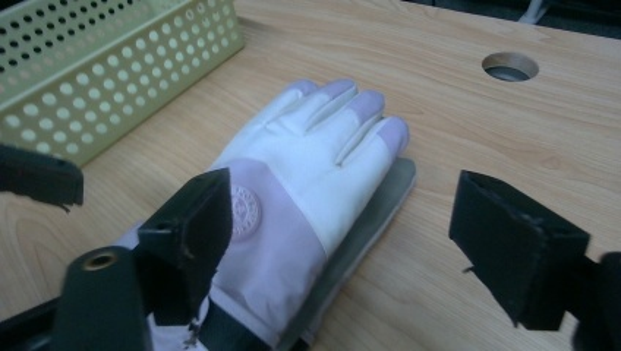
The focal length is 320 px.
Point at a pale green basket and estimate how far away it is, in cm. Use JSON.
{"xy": [101, 57], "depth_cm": 26.9}
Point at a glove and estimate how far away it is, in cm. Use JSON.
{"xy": [309, 157], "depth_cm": 17.9}
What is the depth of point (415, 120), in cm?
28.4
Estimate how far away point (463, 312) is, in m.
0.184
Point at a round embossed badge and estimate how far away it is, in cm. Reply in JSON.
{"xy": [246, 208], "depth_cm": 16.3}
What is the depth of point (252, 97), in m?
0.334
